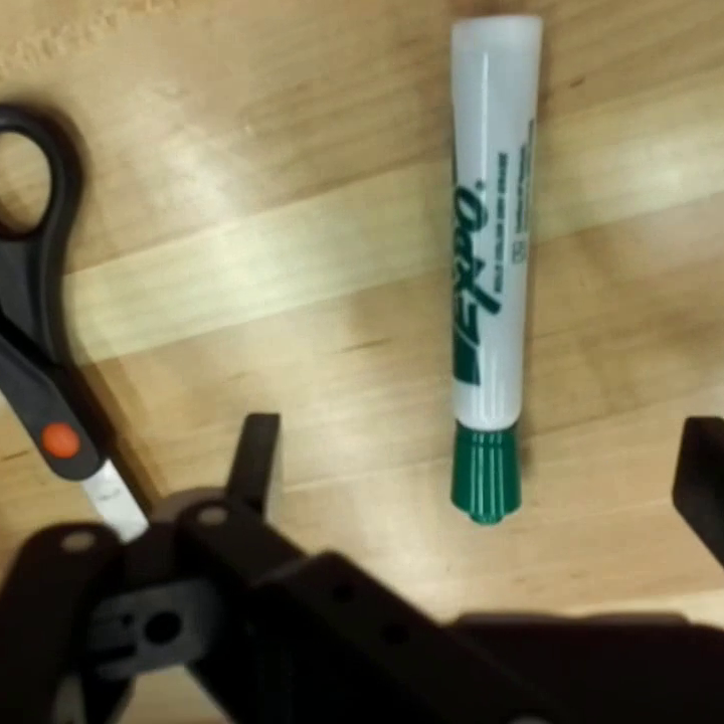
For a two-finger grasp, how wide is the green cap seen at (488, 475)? 17 mm
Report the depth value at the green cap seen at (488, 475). 187 mm
